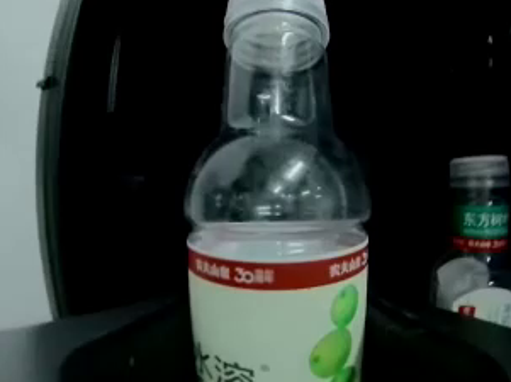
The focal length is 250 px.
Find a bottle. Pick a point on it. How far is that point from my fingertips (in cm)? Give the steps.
Where the fingertips would meet: pixel (267, 296), depth: about 10.7 cm
Bottle: pixel (277, 204), depth: about 6.1 cm
Ahead = object depth - fingertip depth = 6.1 - 10.7 = -4.6 cm
Right of the fingertips: about 0.6 cm
Down from the fingertips: about -4.6 cm
Total distance = sqrt(ahead^2 + right^2 + down^2) = sqrt((-4.6)^2 + 0.6^2 + (-4.6)^2) = 6.5 cm
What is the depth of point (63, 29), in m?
0.137
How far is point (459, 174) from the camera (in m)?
0.147
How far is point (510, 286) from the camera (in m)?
0.118
